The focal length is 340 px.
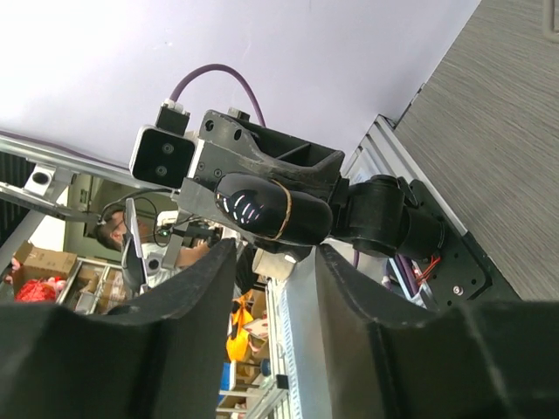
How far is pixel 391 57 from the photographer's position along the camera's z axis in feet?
1.98

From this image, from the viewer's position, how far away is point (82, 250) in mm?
4007

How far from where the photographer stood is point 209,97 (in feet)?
2.04

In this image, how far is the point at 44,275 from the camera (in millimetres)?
3511

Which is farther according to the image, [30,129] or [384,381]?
[30,129]

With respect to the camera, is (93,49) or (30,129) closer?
(93,49)

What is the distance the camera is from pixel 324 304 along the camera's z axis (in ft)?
0.35

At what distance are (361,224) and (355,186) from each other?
47mm

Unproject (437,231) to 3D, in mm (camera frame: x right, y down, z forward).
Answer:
(191, 28, 417)

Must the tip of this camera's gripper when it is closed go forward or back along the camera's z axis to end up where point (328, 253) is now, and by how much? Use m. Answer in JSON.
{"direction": "back", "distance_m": 0.024}

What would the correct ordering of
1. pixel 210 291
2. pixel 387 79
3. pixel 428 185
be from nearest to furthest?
pixel 210 291 < pixel 428 185 < pixel 387 79

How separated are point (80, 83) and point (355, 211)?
1.726 ft

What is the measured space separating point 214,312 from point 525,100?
43.6cm

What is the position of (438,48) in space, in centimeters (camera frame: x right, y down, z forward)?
(27.7, -28.4, 59.8)

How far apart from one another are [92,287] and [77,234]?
82.4 cm

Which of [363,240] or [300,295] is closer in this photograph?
[363,240]

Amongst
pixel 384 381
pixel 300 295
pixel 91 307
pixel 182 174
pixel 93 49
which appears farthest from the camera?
pixel 91 307

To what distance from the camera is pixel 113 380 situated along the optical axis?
4.7 cm

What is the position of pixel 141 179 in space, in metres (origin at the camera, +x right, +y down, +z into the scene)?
(-0.106, -0.023, 0.258)

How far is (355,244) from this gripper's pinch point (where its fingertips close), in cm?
25.1

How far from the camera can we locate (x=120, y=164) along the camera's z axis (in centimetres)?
69.3

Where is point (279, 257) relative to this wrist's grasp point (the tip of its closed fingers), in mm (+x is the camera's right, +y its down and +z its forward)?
(1, 99, 673)

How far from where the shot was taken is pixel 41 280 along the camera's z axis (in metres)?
3.53

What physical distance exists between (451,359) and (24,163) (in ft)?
2.79

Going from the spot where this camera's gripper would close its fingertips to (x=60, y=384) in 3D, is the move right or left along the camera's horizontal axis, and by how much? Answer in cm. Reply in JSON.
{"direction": "left", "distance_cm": 2.1}

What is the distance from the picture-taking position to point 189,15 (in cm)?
53.6

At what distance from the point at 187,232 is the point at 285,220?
69.1 cm
